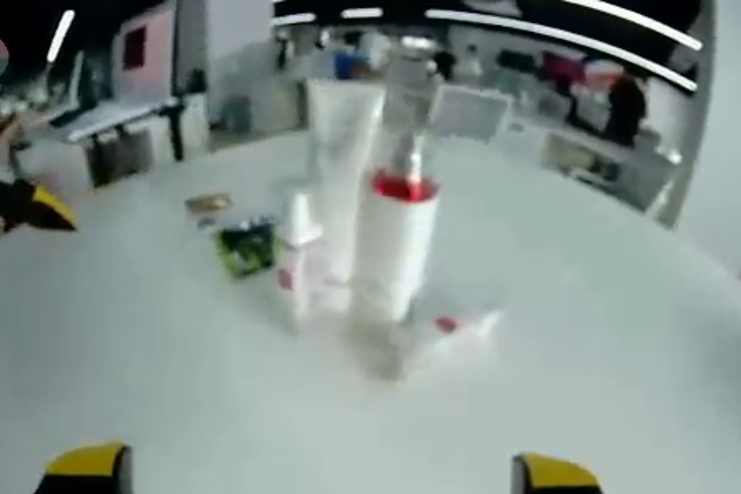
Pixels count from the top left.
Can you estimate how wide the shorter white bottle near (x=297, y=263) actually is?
Roughly 0.031 m

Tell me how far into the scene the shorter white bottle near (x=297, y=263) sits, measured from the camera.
Roughly 0.244 m

